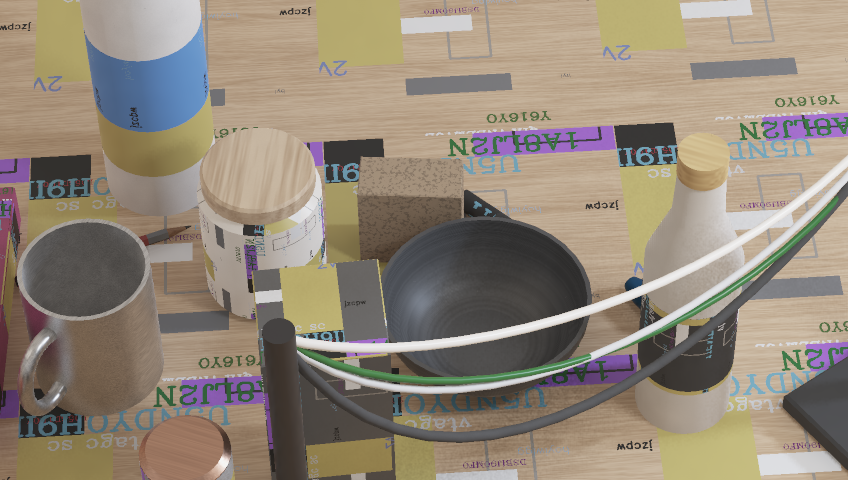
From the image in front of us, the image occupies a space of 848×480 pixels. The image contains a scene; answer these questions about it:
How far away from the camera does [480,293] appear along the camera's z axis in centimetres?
180.8

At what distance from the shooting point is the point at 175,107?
1.79 meters

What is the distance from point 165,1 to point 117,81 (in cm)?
7.5

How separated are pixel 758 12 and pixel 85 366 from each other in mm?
578

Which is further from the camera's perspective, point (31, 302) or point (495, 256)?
point (495, 256)

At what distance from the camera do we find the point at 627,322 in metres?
1.80

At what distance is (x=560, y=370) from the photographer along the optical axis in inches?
57.69

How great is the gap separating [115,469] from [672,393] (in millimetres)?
352

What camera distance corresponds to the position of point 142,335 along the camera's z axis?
5.652 ft

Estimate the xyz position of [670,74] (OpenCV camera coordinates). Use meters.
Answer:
(0.174, -0.117, 1.943)

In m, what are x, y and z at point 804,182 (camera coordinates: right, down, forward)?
(0.259, -0.039, 1.875)

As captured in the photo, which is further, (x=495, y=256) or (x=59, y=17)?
(x=59, y=17)

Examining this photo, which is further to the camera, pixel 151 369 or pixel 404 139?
pixel 404 139

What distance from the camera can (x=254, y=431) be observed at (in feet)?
5.73

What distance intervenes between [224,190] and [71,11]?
0.32 m

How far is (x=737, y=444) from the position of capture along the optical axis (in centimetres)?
173.2

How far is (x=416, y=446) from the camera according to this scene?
5.694 feet
